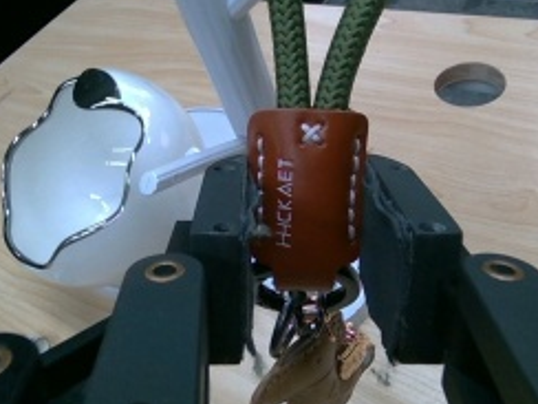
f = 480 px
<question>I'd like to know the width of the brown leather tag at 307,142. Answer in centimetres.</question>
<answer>1.9 centimetres</answer>
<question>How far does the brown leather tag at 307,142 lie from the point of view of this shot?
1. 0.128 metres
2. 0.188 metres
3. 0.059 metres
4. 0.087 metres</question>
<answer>4.</answer>
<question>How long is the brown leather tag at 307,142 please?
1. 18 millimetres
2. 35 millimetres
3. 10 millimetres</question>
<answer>2.</answer>
